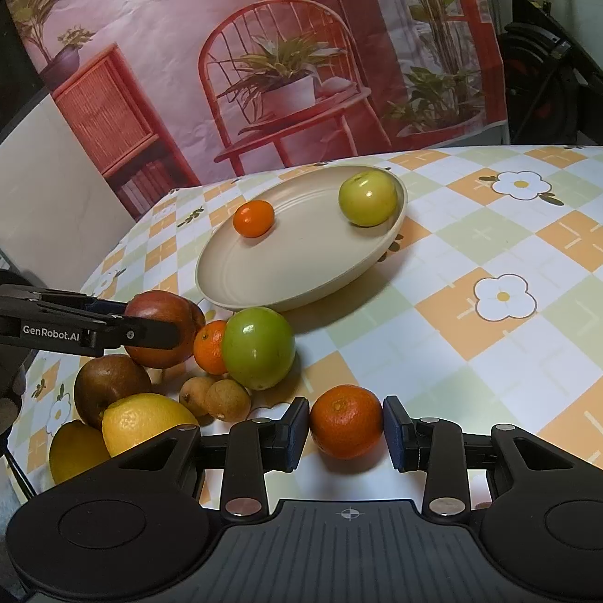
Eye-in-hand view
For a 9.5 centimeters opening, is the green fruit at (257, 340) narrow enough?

yes

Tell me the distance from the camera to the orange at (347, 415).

roughly 13.5 centimeters

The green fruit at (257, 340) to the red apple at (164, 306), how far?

roughly 8.8 centimeters

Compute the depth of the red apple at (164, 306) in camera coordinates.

roughly 22.3 centimeters

